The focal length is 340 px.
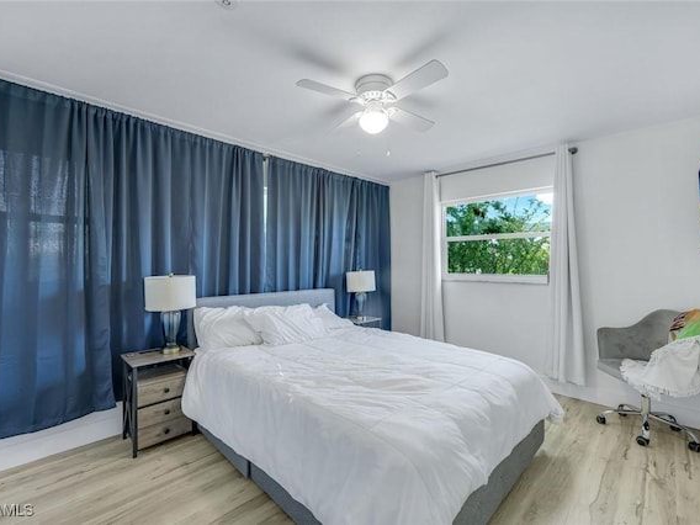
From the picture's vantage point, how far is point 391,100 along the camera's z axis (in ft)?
7.54

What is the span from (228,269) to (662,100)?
153 inches

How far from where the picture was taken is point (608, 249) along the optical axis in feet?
11.0

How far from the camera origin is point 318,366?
2314 mm

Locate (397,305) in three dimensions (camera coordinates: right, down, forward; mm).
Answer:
(718, 650, 5131)

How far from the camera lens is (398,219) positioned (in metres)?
5.15

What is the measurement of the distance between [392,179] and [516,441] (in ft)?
12.8

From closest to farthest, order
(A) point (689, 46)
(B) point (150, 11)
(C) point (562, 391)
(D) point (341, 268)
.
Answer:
1. (B) point (150, 11)
2. (A) point (689, 46)
3. (C) point (562, 391)
4. (D) point (341, 268)

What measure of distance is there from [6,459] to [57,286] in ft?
3.86

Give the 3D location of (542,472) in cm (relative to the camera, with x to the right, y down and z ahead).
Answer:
(127, 138, 223)

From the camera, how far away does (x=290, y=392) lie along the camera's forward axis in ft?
6.00

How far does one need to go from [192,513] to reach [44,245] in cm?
200

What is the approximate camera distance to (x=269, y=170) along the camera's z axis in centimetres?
373

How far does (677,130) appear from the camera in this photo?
2.99 metres

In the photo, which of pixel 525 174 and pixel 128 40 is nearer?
pixel 128 40

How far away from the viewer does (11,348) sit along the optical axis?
2133mm

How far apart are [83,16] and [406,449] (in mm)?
2542

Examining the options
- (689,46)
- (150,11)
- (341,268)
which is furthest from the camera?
(341,268)

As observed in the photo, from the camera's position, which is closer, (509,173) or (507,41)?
(507,41)

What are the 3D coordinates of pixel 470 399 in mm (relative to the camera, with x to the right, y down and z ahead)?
(621, 713, 1753)

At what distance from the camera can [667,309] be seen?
3.02m

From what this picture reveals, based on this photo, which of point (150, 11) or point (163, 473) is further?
point (163, 473)

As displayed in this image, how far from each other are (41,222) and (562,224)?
14.7ft
